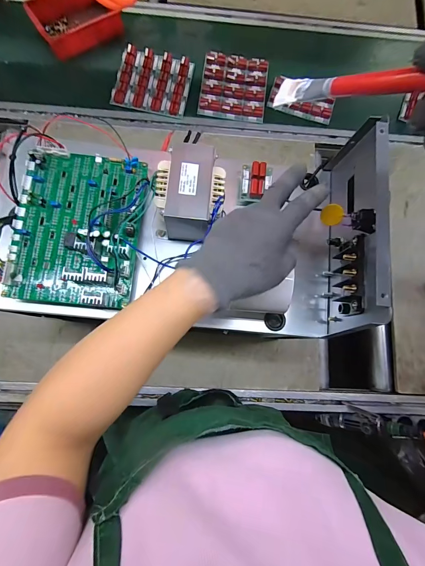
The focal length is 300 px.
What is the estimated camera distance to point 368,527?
0.186 m

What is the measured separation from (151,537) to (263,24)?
1078 millimetres

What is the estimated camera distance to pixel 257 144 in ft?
2.472

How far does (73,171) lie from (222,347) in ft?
1.421

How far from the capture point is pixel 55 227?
0.409m

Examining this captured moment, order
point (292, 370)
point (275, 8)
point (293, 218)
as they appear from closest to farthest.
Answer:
point (293, 218) → point (292, 370) → point (275, 8)

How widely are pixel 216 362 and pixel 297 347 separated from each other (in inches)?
7.14

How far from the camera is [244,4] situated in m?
0.831

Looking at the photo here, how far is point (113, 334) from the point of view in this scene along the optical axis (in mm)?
254

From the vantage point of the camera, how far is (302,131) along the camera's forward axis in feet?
2.528

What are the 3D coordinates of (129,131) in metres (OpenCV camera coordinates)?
(-0.205, -0.374, 0.749)

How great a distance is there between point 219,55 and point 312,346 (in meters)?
0.769

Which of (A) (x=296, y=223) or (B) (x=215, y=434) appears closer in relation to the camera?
(B) (x=215, y=434)

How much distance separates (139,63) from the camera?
2.515 ft

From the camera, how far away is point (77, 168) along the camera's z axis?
1.403 ft

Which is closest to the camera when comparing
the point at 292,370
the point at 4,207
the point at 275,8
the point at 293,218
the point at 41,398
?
the point at 41,398

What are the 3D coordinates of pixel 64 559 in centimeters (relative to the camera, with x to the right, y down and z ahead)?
(-9.2, 17.2, 18.4)

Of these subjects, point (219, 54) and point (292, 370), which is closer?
point (292, 370)

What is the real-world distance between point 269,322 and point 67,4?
94.3 cm

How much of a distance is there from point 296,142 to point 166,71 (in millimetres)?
375

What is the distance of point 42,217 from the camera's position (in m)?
0.410

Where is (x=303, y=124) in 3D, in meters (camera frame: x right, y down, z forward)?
(0.235, -0.406, 0.772)
